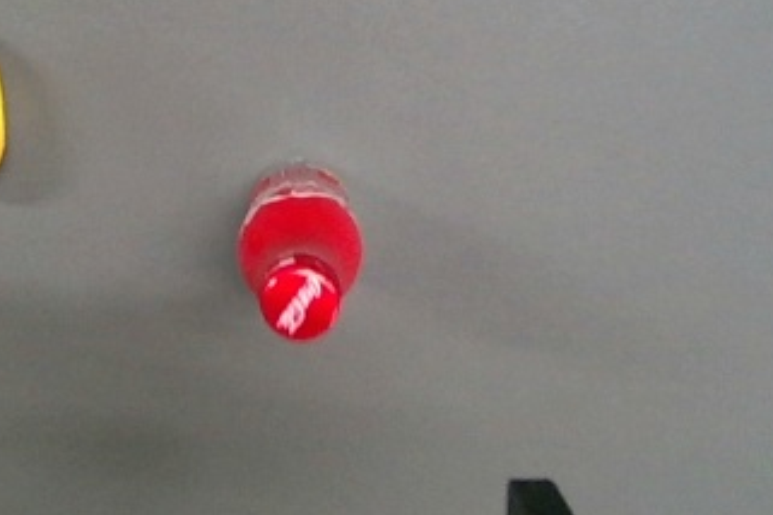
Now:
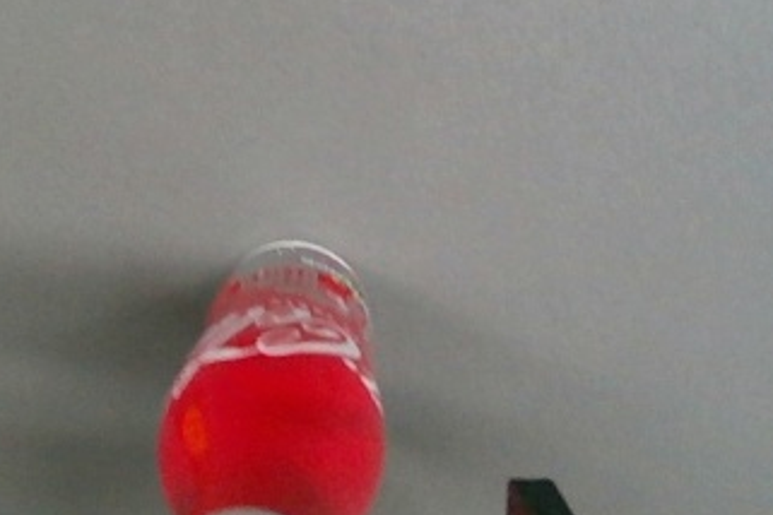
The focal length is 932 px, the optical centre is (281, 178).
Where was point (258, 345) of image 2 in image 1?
[286, 197]
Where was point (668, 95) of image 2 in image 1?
[531, 61]
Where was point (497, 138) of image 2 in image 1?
[424, 91]
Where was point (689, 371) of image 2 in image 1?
[552, 239]
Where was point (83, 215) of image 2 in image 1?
[159, 148]
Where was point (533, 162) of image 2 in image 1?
[447, 106]
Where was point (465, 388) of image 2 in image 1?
[409, 254]
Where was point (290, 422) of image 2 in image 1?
[306, 227]
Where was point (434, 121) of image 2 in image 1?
[384, 81]
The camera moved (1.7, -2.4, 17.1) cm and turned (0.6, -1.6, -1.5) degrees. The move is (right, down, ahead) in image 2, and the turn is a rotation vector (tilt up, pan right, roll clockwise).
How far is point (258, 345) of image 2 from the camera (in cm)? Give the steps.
In image 1: (286, 197)
Lens distortion: small
Corrected for the turn = (286, 197) rotated by (-0.6, 1.6, 1.5) degrees = (311, 207)
Shift in y = 207 − 345 = -138 px
Pixels from centre = 207 − 178 = 29 px
Depth = (focal length × move down − pixels from centre × move ahead) / shift = (932 × (-2.4) − 29 × 17.1) / (-138) = (-2236.8 − 495.9) / (-138) = -2732.7 / (-138) = 19.8 cm
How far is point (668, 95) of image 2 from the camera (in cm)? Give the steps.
In image 1: (531, 61)
Lens distortion: small
Corrected for the turn = (531, 61) rotated by (-0.6, 1.6, 1.5) degrees = (562, 77)
Shift in x = 562 − 668 = -106 px
Pixels from centre = 562 − 281 = 281 px
Depth = (focal length × move right − pixels from centre × move ahead) / shift = (932 × 1.7 − 281 × 17.1) / (-106) = (1584.4 − 4805.1) / (-106) = -3220.7 / (-106) = 30.4 cm
